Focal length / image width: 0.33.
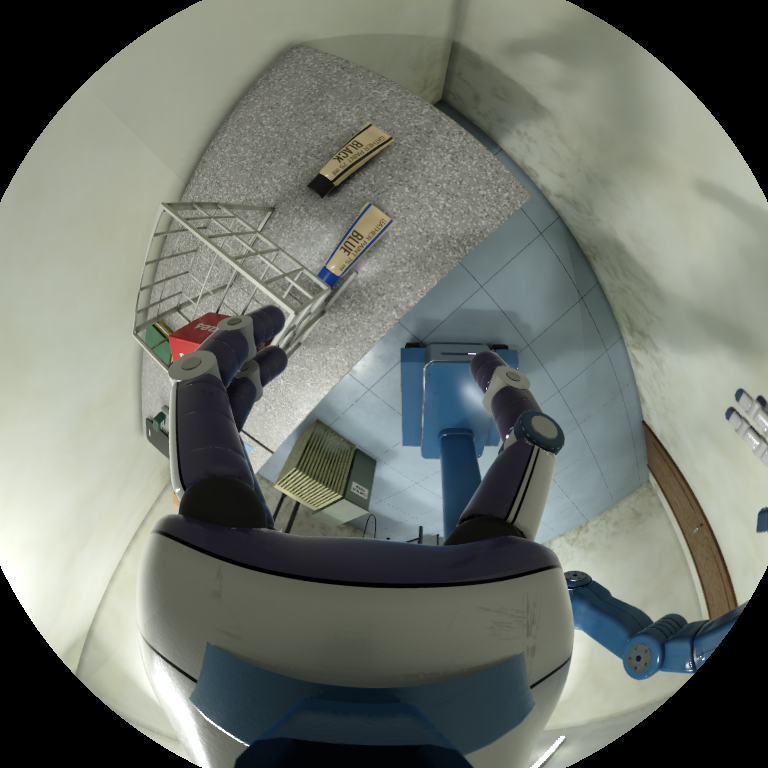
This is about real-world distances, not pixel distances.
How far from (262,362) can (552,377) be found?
1.498 meters

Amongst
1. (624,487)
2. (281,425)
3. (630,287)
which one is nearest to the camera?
(281,425)

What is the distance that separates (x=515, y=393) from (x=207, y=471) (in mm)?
106

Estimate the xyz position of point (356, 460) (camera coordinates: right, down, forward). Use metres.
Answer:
(-0.176, 0.490, 1.584)

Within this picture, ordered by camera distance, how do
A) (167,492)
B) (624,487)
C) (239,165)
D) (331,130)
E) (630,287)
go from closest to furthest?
(331,130)
(239,165)
(630,287)
(167,492)
(624,487)

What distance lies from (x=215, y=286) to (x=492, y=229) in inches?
17.35

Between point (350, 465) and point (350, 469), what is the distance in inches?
1.68

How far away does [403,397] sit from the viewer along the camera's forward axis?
45.75 inches

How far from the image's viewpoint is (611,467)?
1.580 metres

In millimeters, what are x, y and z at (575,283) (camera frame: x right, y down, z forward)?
(935, -490, 938)

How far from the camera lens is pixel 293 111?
0.194 metres

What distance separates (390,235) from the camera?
0.296 meters

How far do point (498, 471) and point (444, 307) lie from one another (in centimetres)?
114.0

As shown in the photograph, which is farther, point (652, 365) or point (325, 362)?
point (652, 365)

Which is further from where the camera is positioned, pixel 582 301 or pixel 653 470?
pixel 653 470

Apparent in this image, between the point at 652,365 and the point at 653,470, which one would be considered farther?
the point at 653,470

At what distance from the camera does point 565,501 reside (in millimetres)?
1863

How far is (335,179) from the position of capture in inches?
9.27

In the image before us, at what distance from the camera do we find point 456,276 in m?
1.030

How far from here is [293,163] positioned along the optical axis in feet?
0.801

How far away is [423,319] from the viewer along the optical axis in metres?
1.158

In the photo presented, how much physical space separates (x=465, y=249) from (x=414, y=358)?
0.779 m

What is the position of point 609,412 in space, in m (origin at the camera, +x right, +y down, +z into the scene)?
(1.573, 0.199, 1.291)
